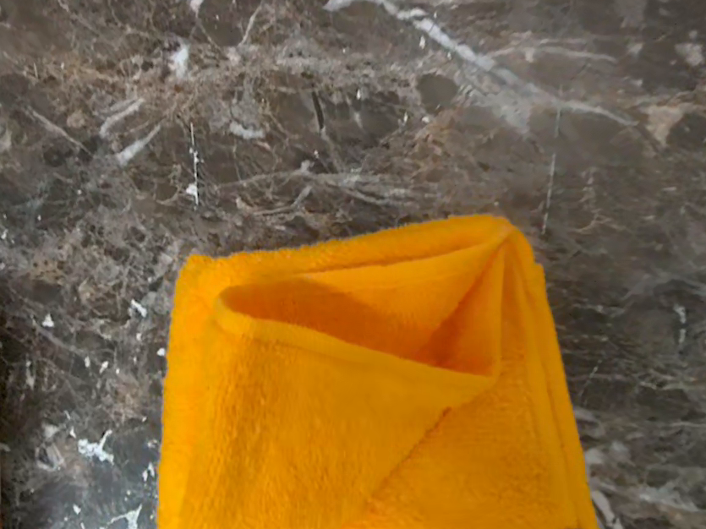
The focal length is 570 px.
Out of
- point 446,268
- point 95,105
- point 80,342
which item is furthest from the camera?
point 95,105

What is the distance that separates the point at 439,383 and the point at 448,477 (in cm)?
2.7

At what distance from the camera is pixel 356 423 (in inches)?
6.29

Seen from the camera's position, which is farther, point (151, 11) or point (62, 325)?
point (151, 11)

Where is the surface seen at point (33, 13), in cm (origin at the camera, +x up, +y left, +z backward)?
(11.3, 15.5, -25.8)

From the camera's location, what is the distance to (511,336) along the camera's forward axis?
17.9 centimetres

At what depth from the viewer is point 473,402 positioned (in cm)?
17.4

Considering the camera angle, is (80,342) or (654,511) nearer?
(654,511)

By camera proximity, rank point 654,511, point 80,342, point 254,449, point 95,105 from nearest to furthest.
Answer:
point 254,449 → point 654,511 → point 80,342 → point 95,105

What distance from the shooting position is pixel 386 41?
241 mm

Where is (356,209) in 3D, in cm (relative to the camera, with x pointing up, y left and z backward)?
(2.1, 0.0, -22.7)

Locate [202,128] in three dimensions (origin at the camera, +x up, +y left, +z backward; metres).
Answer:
(0.055, 0.066, -0.239)

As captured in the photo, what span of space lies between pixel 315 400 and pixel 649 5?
0.655 ft

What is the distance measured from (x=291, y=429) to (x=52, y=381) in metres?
0.123

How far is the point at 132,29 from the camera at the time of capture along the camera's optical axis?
0.252 meters

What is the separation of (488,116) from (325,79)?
6.8 cm

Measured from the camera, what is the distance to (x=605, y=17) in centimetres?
23.6

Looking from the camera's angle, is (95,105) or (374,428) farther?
(95,105)

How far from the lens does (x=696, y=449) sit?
20.2 centimetres

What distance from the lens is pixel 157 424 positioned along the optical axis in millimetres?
215

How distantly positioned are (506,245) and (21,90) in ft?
0.735

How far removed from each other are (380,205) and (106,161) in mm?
121

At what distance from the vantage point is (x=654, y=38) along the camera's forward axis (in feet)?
0.763
